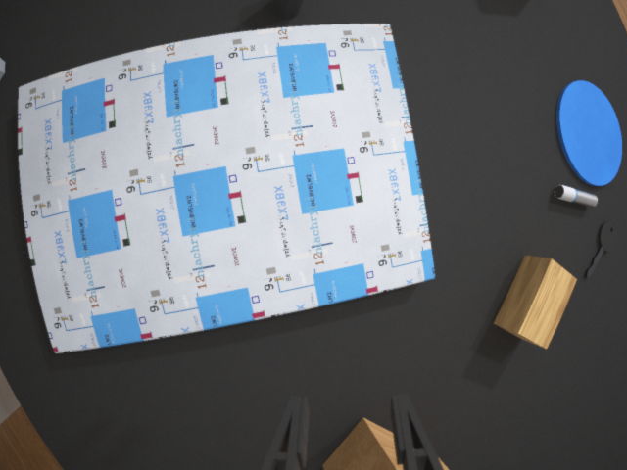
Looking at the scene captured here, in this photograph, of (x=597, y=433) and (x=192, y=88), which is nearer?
(x=192, y=88)

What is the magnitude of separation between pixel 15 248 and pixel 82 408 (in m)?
0.10

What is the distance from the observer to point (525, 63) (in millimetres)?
224

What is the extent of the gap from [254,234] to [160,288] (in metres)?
0.06

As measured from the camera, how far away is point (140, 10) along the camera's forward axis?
180 mm

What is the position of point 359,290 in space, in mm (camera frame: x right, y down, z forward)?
(24, 30, 194)

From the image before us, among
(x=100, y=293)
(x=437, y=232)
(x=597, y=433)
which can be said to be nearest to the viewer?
(x=100, y=293)

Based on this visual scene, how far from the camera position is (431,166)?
21.3 cm

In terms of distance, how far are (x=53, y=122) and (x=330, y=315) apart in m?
0.19

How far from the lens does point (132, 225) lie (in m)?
0.17

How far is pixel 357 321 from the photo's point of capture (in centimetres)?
20.9

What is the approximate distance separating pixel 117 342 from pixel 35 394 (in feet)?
0.29

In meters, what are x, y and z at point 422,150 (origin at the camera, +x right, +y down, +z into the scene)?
(0.066, -0.052, 0.212)

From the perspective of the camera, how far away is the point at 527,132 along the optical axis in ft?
0.74

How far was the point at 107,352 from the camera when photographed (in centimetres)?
18.6

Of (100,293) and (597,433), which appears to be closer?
(100,293)

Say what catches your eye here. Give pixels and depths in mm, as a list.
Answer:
- coaster [589, 133]: 233 mm
- battery [575, 196]: 224 mm
- key [604, 244]: 241 mm
- block [536, 300]: 201 mm
- book [219, 183]: 180 mm

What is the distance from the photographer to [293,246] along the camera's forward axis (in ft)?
0.61
